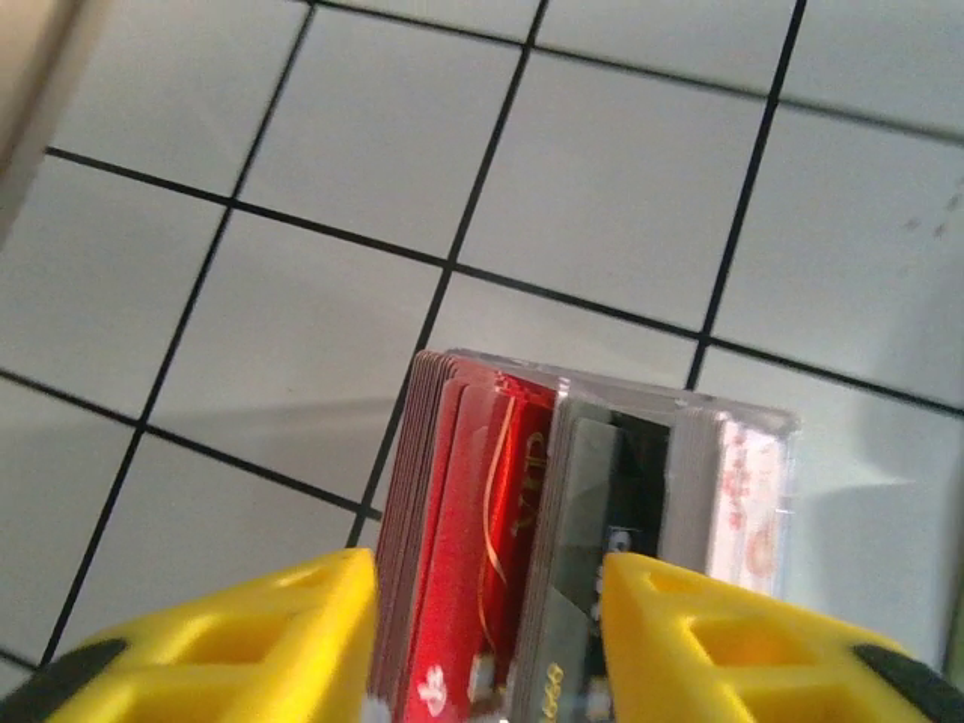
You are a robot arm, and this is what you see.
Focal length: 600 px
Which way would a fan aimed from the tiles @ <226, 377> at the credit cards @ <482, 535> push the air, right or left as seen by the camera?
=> right
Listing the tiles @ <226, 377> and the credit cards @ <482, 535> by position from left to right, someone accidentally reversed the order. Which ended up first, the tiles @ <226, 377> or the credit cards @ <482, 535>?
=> the credit cards
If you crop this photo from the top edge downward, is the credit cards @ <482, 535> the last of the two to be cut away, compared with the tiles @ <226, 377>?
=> yes
